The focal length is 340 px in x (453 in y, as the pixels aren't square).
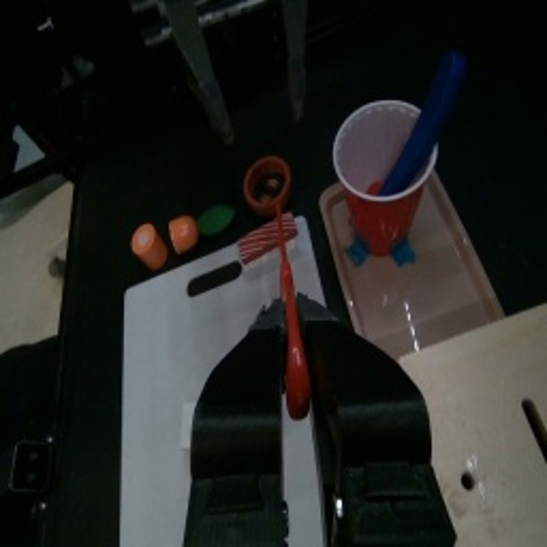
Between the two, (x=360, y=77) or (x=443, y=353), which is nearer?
(x=443, y=353)

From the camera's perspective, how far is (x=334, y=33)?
597 mm

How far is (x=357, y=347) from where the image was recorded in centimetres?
9.5

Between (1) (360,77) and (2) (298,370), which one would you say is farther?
(1) (360,77)

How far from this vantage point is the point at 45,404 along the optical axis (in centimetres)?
46.0

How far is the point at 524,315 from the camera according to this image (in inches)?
9.97

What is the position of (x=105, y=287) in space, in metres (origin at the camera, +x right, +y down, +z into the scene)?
(-0.256, 0.015, 0.511)

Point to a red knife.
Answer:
(289, 300)

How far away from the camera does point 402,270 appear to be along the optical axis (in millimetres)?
409

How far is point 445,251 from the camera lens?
1.327 feet

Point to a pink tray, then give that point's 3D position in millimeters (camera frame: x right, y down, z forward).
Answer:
(426, 289), at (180, 14, 393)

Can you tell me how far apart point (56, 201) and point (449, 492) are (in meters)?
1.068

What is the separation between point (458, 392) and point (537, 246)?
227 millimetres

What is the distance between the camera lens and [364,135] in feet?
1.246

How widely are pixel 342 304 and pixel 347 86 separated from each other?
11.58 inches

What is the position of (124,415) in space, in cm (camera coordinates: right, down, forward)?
(-18.8, 13.5, 42.4)

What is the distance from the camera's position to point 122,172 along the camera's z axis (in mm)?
605

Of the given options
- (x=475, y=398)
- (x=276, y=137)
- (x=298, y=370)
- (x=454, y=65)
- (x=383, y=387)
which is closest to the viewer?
(x=383, y=387)

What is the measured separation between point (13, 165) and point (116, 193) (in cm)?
27.7
